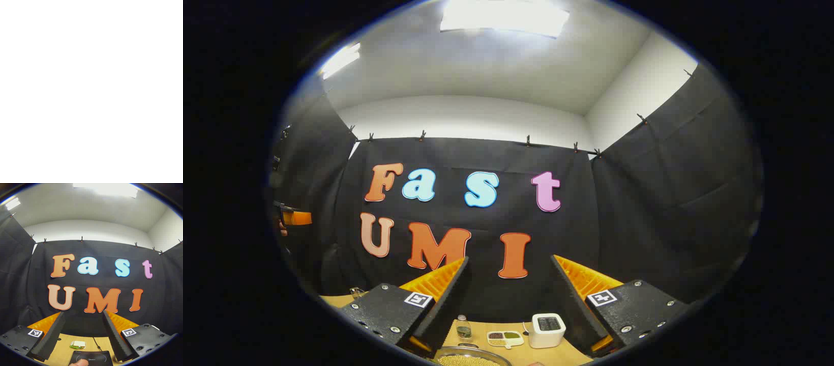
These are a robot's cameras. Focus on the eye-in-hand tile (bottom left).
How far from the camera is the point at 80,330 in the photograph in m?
0.595

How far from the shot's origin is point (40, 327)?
0.069 meters

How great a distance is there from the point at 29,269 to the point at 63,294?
52.1 cm

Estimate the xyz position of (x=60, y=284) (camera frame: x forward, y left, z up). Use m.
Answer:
(0.692, 0.283, -0.102)

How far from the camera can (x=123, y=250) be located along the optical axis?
780 millimetres

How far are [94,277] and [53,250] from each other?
555 mm

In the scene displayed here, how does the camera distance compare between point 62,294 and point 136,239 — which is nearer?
point 62,294

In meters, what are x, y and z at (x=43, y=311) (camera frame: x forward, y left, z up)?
(0.657, 0.492, -0.453)

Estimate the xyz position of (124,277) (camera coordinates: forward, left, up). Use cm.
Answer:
(70.2, -30.0, -2.9)

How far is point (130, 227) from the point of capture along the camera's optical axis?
154.9cm

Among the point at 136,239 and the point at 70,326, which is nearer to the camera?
the point at 70,326

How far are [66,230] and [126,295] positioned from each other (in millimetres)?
1659

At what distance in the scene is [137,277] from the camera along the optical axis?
0.704m

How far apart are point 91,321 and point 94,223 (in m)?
1.932

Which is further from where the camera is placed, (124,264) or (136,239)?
(136,239)

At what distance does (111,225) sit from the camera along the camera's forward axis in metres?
1.489

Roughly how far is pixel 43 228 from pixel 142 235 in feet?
7.929

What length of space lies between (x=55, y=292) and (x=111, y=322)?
678 mm

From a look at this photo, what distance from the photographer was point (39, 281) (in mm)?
709

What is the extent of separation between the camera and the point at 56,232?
1.364 meters

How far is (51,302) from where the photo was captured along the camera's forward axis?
650mm
